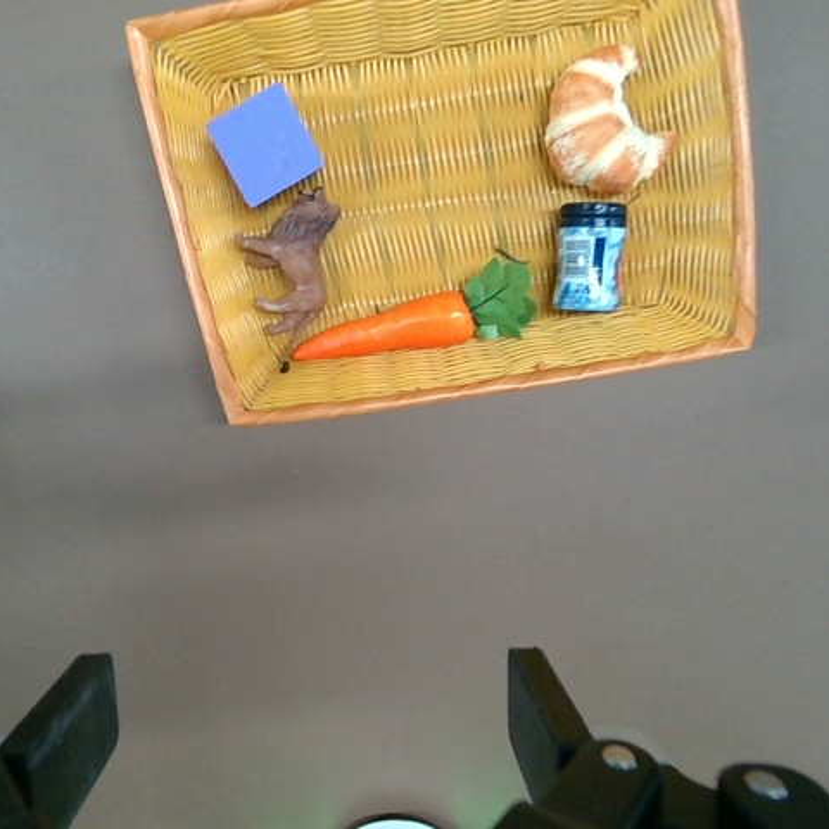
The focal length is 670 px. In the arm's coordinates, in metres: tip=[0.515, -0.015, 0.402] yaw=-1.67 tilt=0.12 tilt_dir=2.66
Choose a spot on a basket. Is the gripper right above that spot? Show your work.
Basket: pixel (420, 95)
Where the gripper would land: (360, 391)
Offset right in the image: about 0.046 m
Offset up in the image: about 0.215 m
Image right, in the arm's axes = (cos(yaw), sin(yaw)) = (cos(-1.67), sin(-1.67)) = (-0.099, -0.995)
Image up, in the arm's axes = (-sin(yaw), cos(yaw)) = (0.995, -0.099)
Move = offset right * image right + offset up * image up = 0.046 * (-0.099, -0.995) + 0.215 * (0.995, -0.099) = (0.209, -0.067) m
New position = tip + move = (0.515, -0.015) + (0.209, -0.067) = (0.724, -0.082) m
Distance to move = sqrt(0.209^2 + (-0.067)^2) = 0.219 m
Lined up (within 0.02 m)? 0.219 >= 0.02, so no
